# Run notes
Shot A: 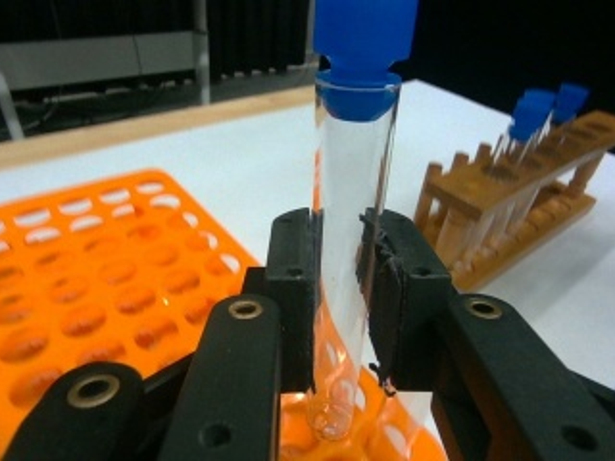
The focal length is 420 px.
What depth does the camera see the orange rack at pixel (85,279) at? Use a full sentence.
From where the picture was taken, the orange rack at pixel (85,279) is about 19 centimetres away.
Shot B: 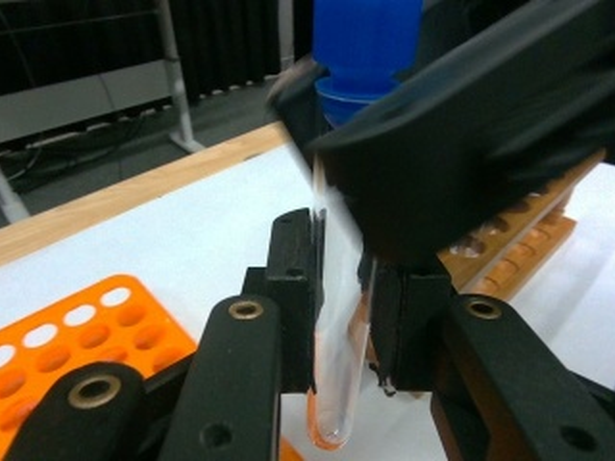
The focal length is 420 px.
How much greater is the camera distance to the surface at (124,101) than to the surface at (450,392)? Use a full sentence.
The depth of the surface at (124,101) exceeds that of the surface at (450,392) by 161 centimetres.
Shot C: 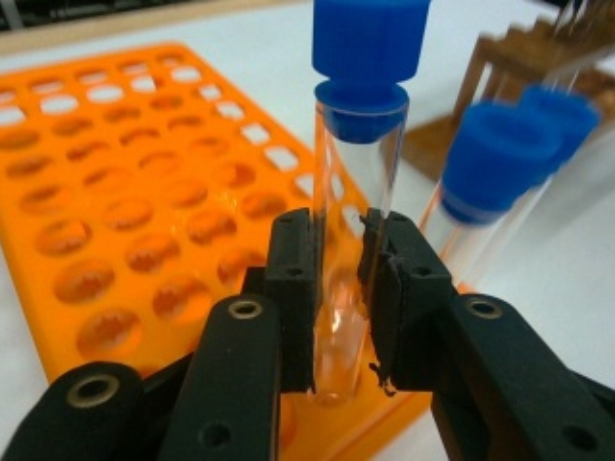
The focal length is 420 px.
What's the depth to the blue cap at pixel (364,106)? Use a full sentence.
The blue cap at pixel (364,106) sits 6 centimetres from the camera.
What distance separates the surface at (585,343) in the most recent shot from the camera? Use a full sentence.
From the lens, the surface at (585,343) in the most recent shot is about 19 centimetres away.
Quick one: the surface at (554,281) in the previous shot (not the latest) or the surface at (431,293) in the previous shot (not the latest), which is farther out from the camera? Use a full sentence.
Of the pair the surface at (431,293) in the previous shot (not the latest) and the surface at (554,281) in the previous shot (not the latest), the one farther out is the surface at (554,281) in the previous shot (not the latest).
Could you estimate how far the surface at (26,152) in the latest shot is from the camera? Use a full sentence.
The distance between the lens and the surface at (26,152) in the latest shot is 17 centimetres.
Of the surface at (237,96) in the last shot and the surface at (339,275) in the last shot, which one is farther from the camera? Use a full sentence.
Seen from the camera, of the surface at (339,275) in the last shot and the surface at (237,96) in the last shot the further one is the surface at (237,96) in the last shot.
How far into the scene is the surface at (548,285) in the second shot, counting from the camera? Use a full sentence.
In camera coordinates, the surface at (548,285) in the second shot has a depth of 33 centimetres.
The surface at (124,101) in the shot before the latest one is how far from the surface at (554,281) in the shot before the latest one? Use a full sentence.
The real-world distance between the surface at (554,281) in the shot before the latest one and the surface at (124,101) in the shot before the latest one is approximately 174 centimetres.
